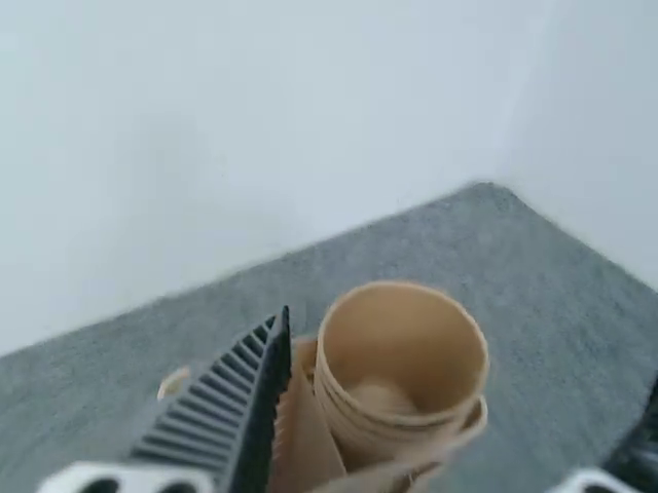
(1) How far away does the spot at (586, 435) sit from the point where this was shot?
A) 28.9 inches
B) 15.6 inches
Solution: B)
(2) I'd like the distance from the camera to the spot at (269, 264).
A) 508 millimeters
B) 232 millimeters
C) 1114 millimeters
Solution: A)
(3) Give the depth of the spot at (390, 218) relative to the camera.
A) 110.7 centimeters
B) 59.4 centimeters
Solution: B)
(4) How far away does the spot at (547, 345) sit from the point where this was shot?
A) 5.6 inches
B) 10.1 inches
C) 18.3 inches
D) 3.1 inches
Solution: C)
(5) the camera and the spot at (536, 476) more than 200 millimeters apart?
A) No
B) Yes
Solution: B)
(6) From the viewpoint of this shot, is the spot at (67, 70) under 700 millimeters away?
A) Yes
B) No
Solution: A)
